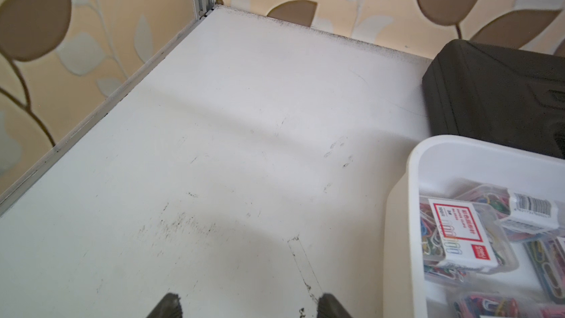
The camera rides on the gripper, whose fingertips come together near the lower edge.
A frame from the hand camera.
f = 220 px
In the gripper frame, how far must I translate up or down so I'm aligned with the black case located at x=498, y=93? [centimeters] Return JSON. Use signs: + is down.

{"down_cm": -5.5}

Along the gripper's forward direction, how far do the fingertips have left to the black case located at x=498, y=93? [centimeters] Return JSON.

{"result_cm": 19.7}

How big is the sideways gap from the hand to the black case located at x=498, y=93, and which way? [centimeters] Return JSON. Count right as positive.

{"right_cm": 27.3}

